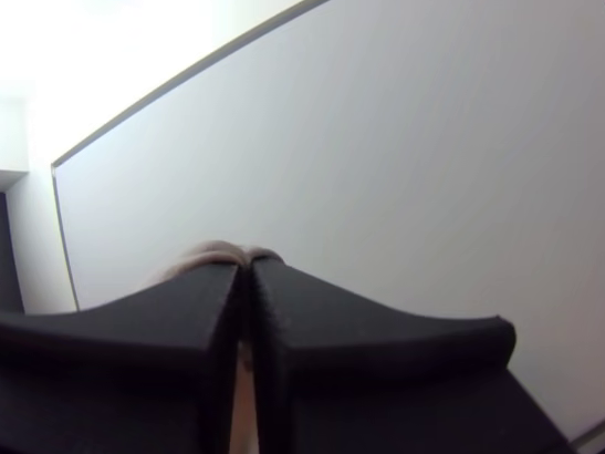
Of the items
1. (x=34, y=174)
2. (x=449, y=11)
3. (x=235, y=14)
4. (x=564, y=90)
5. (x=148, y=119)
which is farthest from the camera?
(x=34, y=174)

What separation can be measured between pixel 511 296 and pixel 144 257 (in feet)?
3.261

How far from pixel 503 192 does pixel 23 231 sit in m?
1.858

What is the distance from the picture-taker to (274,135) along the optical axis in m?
0.882

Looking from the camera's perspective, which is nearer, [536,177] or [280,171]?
[536,177]

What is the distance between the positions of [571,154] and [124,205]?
1.220 meters

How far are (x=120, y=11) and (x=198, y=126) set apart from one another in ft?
1.996

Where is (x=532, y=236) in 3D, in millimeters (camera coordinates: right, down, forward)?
(473, 38, 677)

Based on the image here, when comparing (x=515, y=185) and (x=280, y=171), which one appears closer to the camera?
(x=515, y=185)

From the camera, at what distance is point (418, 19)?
717 millimetres

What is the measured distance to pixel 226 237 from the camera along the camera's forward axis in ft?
3.156

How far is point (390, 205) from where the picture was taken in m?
0.792

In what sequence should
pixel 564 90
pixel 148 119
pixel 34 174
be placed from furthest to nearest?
pixel 34 174 → pixel 148 119 → pixel 564 90

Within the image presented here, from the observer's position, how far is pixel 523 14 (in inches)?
24.42

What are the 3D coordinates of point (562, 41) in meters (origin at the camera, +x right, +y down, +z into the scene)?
(0.571, -0.350, 0.594)

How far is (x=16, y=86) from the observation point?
1.281 metres

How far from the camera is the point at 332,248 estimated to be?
85.1cm

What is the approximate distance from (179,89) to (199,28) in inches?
7.36

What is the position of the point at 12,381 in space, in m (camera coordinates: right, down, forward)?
(-0.035, 0.022, 0.035)

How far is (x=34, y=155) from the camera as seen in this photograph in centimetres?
135.2

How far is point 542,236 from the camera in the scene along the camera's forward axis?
0.669 meters

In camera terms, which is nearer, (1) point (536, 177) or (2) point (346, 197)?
(1) point (536, 177)

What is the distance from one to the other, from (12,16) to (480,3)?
5.045 feet
